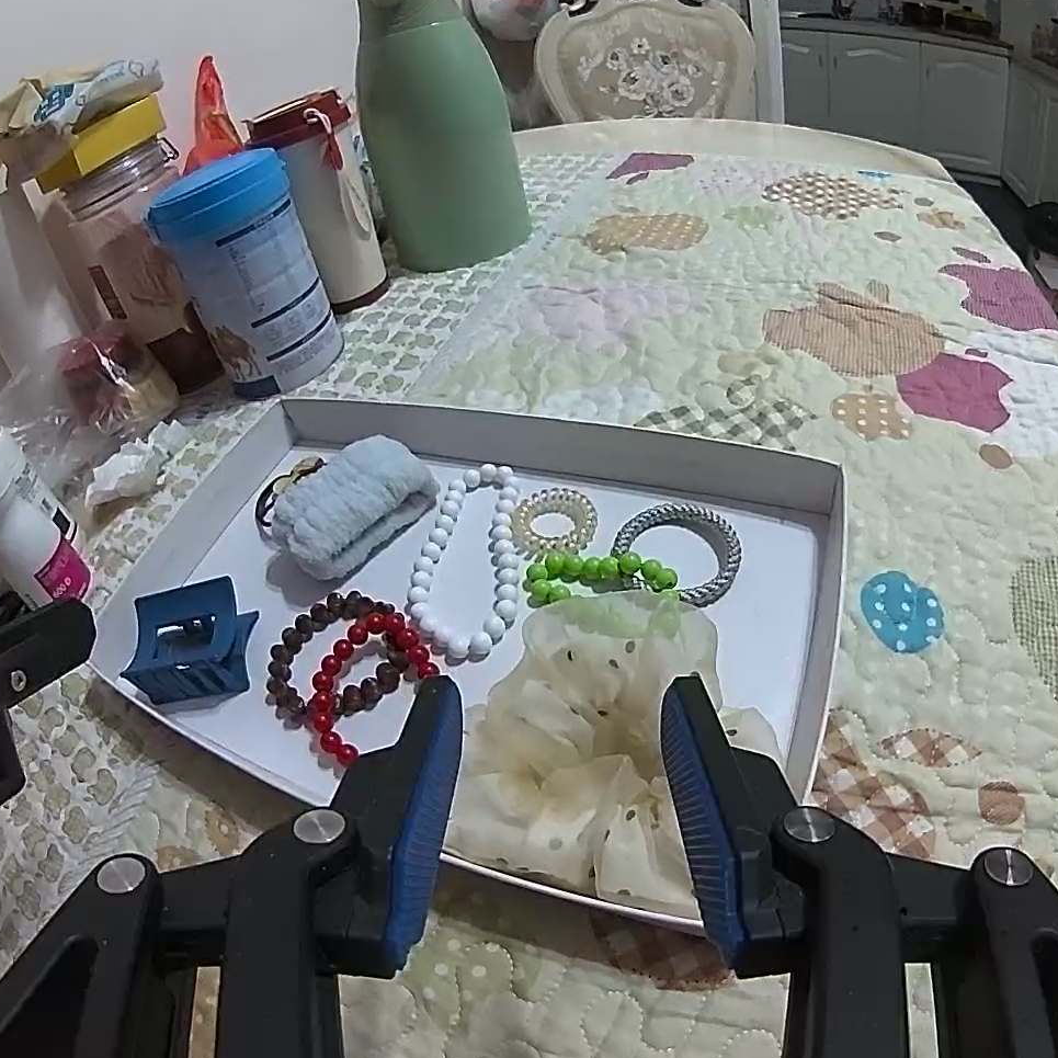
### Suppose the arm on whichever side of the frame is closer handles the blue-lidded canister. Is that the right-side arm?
no

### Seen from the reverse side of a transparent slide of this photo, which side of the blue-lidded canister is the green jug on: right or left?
left

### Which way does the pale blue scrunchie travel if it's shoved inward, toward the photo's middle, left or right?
right

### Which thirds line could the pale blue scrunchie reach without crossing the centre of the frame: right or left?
left

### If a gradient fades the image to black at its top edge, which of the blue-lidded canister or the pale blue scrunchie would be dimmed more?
the blue-lidded canister

